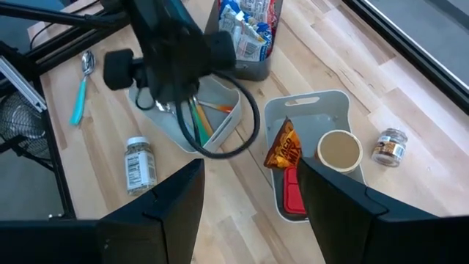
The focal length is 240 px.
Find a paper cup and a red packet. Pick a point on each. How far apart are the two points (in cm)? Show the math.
Paper cup: pixel (339, 149), depth: about 32.3 cm
Red packet: pixel (294, 194), depth: about 33.8 cm
Difference in the image plane: about 8.8 cm
Depth difference = 33.8 - 32.3 = 1.5 cm
Distance = sqrt(difference in the image plane^2 + depth difference^2) = sqrt(8.8^2 + 1.5^2) = 8.9 cm
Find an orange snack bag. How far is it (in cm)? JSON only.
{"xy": [285, 147], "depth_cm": 37.6}
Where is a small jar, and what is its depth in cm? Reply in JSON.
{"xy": [388, 145], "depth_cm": 38.3}
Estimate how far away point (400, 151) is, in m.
0.38
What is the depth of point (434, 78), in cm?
43.5
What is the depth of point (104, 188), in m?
0.48
